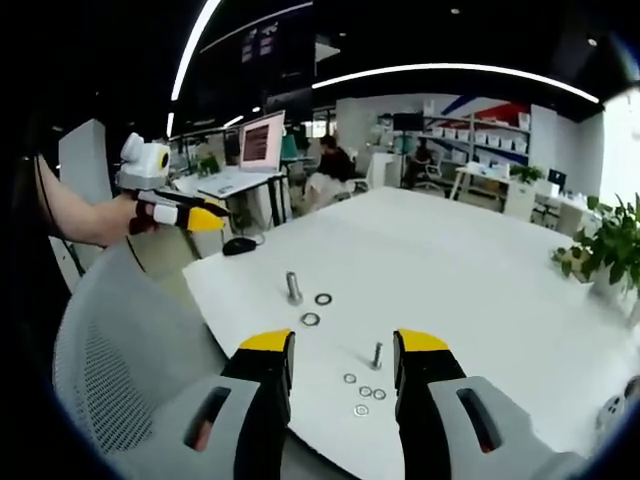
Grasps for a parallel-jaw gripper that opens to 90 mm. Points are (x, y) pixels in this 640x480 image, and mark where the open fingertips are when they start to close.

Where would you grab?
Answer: [[279, 283], [307, 290]]

